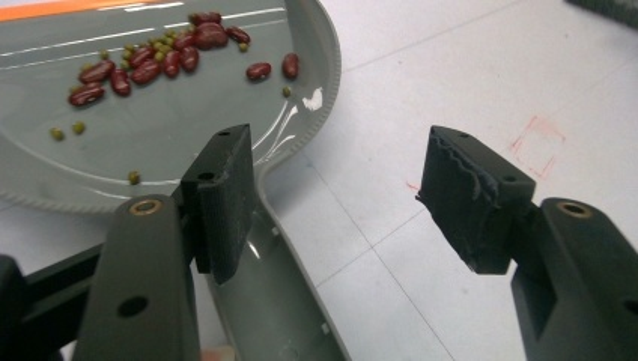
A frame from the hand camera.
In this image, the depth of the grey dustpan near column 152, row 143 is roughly 15.1cm.
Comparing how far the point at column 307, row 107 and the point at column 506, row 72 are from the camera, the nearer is the point at column 307, row 107.
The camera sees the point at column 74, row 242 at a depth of 12.6cm.
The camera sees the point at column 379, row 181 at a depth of 16.7cm.
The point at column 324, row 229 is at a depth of 15.0cm.
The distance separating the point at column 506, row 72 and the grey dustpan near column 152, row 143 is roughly 22.8cm.
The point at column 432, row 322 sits 14.0cm from the camera.
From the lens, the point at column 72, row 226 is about 12.8cm away.
